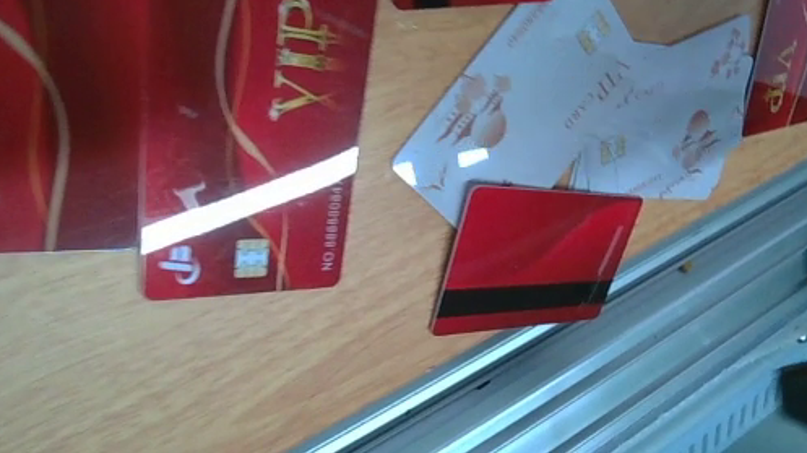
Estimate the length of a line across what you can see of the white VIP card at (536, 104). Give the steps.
Actual span ≈ 8.6 cm
Edge pixels: (445, 218), (614, 10)
Span in pixels = √((614 - 445)² + (218 - 10)²) = 268 px
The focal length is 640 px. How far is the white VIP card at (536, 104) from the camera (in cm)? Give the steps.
Distance = focal length × actual span / span in pixels = 640 × 8.6 / 268 = 20.5 cm
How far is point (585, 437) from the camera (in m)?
0.291
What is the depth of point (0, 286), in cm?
13.8
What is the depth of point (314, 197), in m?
0.171
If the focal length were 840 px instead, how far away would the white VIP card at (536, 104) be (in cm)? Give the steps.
Distance = focal length × actual span / span in pixels = 840 × 8.6 / 268 = 27.0 cm
